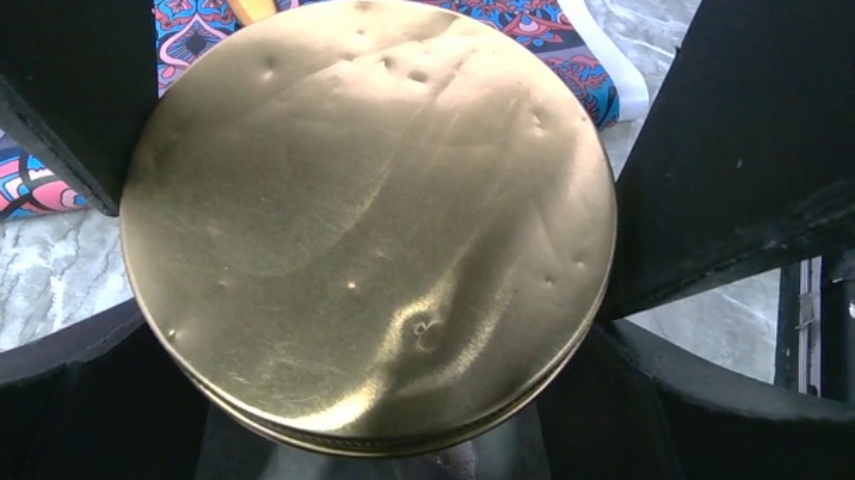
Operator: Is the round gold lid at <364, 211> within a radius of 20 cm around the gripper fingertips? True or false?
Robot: True
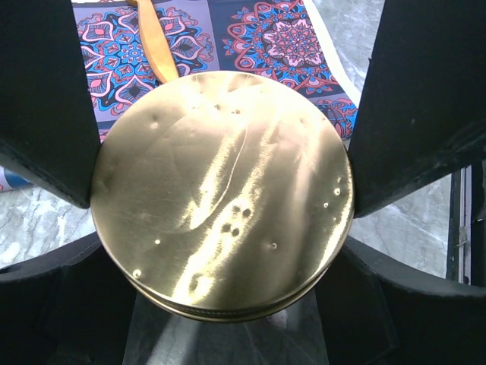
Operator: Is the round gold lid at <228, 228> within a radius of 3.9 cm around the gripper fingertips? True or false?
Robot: False
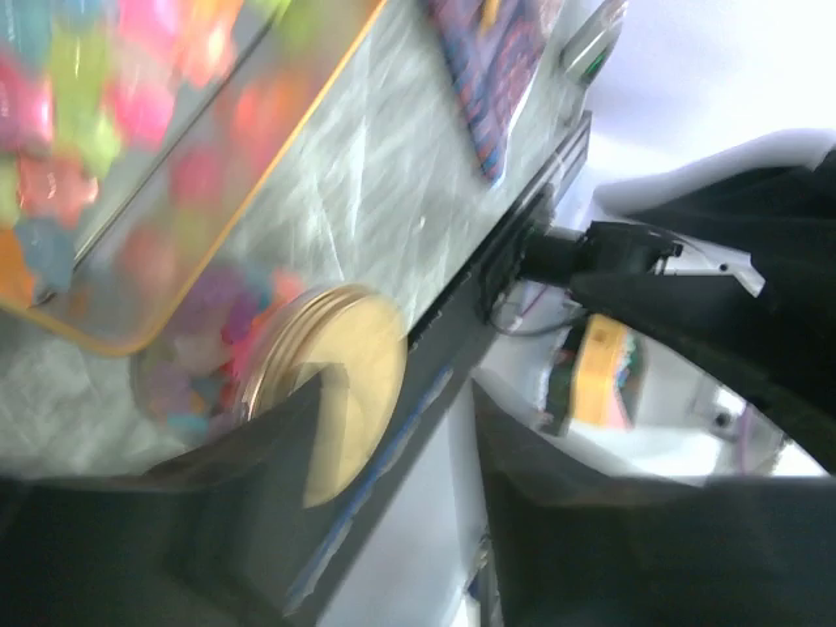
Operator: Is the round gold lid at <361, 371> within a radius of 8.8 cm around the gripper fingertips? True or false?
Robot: True
